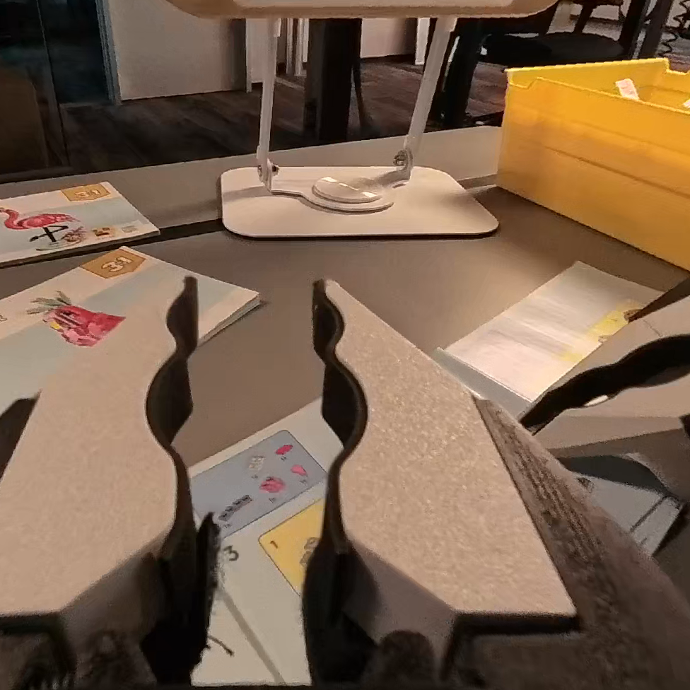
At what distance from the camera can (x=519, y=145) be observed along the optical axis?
1.770 ft

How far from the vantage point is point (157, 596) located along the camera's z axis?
0.067m

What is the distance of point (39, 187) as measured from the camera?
0.481 m

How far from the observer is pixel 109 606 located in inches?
2.42

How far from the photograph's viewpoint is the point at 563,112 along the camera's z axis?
0.492 metres

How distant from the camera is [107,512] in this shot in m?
0.071

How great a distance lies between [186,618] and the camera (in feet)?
0.605

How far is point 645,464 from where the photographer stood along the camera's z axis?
0.253m

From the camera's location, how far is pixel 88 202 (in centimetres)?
46.0
